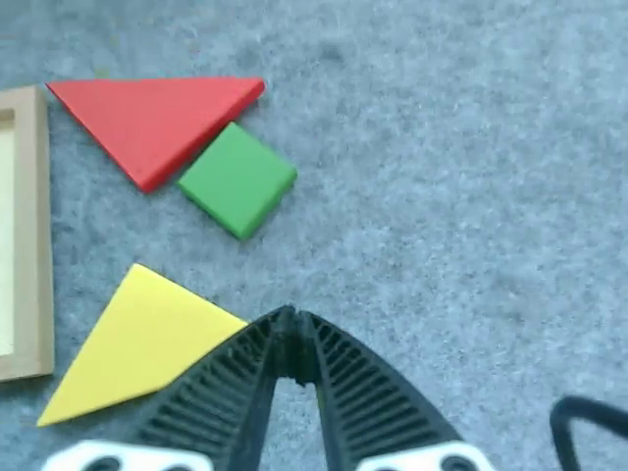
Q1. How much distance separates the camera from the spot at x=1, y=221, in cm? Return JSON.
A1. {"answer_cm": 18.7}

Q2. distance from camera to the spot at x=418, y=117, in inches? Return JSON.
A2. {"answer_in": 7.5}

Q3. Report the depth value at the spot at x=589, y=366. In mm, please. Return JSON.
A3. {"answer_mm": 165}

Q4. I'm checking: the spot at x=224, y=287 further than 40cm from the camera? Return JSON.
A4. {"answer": false}

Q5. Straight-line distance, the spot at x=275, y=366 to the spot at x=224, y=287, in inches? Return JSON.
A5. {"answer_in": 3.0}

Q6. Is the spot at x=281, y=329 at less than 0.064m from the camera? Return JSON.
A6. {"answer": false}

